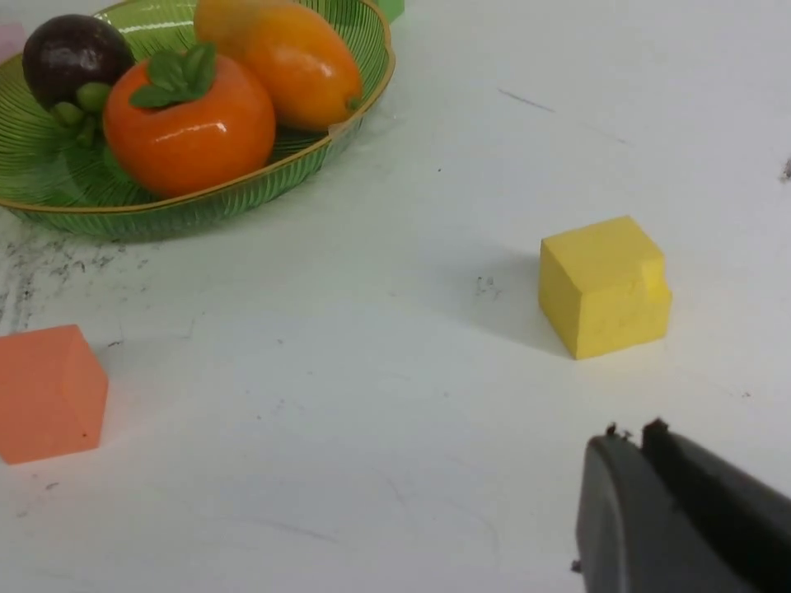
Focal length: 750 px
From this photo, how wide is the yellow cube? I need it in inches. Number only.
1.9
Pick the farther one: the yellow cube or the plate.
plate
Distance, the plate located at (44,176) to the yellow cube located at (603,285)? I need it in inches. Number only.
12.0
